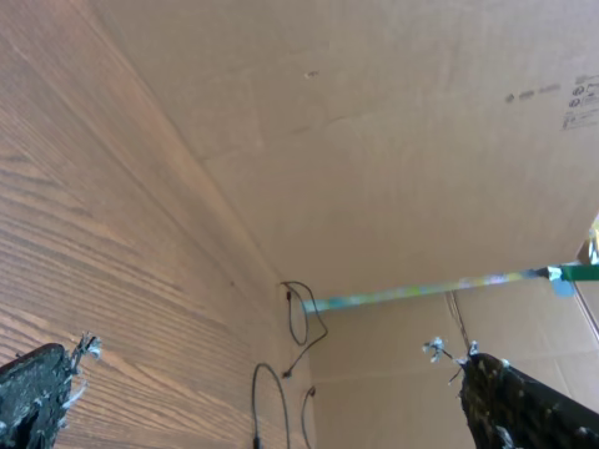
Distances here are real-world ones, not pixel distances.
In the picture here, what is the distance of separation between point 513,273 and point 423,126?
2.300ft

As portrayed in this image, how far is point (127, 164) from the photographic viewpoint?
0.471m

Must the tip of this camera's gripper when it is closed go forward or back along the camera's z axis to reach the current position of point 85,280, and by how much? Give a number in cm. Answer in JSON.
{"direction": "forward", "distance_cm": 26.4}

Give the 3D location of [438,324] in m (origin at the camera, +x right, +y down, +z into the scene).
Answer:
(0.396, 0.288, 1.189)

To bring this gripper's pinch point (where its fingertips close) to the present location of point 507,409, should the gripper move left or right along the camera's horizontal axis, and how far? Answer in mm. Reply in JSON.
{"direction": "right", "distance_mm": 48}

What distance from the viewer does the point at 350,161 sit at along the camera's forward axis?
75.1cm

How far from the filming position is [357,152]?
2.408 ft

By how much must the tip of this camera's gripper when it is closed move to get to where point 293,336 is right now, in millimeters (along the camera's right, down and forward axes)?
(-9, 264, 988)

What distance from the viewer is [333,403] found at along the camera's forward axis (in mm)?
1140

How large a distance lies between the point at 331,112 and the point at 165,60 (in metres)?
0.262

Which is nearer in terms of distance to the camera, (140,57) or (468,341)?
(140,57)

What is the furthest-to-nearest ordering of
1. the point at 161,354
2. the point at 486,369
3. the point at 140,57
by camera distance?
1. the point at 140,57
2. the point at 161,354
3. the point at 486,369

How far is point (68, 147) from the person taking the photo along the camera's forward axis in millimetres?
373

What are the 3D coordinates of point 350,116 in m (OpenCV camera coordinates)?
(0.080, -0.174, 0.663)

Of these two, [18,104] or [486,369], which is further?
[18,104]

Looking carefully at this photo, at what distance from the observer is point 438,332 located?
117.6 centimetres

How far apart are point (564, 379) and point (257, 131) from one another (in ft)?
3.199

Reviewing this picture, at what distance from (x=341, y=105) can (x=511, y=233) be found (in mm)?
606

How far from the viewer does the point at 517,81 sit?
635 mm

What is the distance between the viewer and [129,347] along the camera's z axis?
0.400m

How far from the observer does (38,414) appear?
0.079 metres

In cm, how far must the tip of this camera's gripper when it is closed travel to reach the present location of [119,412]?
34.7

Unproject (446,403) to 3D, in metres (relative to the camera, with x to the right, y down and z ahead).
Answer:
(0.379, 0.466, 1.076)

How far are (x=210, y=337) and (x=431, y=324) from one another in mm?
798

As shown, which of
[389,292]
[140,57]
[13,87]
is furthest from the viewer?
[389,292]

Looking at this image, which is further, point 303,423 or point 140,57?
point 303,423

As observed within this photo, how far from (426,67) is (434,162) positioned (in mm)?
217
